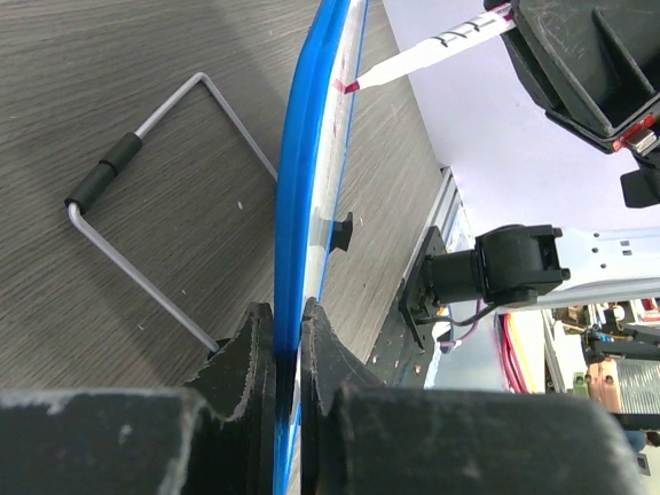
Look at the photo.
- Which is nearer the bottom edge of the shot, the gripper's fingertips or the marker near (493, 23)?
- the gripper's fingertips
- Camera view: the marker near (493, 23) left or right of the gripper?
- right
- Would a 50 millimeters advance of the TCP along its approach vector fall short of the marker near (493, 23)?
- yep
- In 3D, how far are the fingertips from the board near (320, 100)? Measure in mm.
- 76 millimeters
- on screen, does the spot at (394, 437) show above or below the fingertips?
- below
